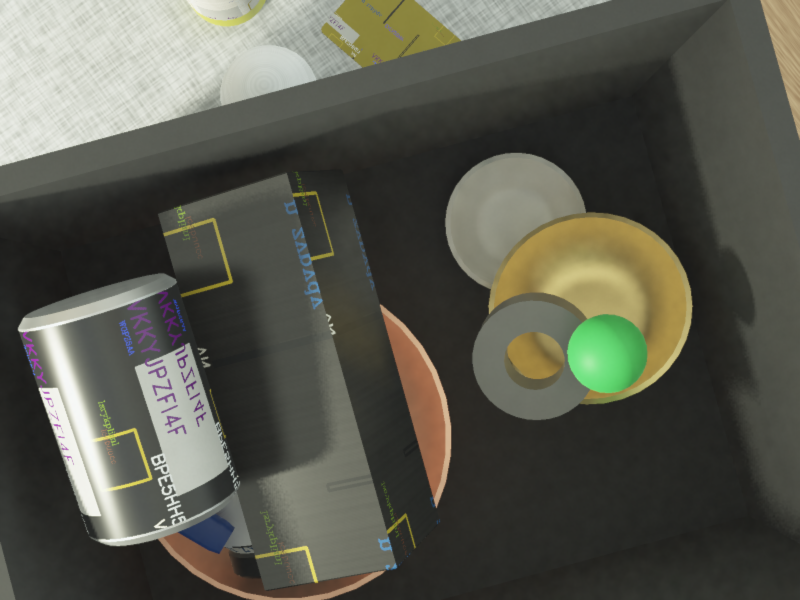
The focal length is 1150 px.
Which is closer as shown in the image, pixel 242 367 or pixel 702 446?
pixel 242 367

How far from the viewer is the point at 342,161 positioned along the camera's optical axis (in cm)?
67.5

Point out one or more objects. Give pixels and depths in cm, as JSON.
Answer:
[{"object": "bowl", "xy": [504, 209], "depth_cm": 72.3}, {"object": "box", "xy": [302, 377], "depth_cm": 54.6}]

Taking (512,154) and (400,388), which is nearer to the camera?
(400,388)

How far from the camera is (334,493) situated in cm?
54.8

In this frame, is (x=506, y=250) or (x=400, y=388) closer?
(x=400, y=388)

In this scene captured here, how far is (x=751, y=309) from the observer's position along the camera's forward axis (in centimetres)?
60.2

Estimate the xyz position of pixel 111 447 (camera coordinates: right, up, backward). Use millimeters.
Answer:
(-127, -65, -505)

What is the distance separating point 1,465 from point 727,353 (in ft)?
1.318

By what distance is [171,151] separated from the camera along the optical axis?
1.687ft

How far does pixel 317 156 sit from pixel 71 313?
0.614ft

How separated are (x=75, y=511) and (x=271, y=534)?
125mm

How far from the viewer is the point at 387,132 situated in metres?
0.618

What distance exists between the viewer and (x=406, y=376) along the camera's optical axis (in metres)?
0.698

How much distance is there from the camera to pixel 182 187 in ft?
2.019

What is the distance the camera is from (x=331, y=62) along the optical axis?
0.732m

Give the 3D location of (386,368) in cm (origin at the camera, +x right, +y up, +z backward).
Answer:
(-0.7, -3.5, -59.1)

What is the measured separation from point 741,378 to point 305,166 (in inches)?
10.87
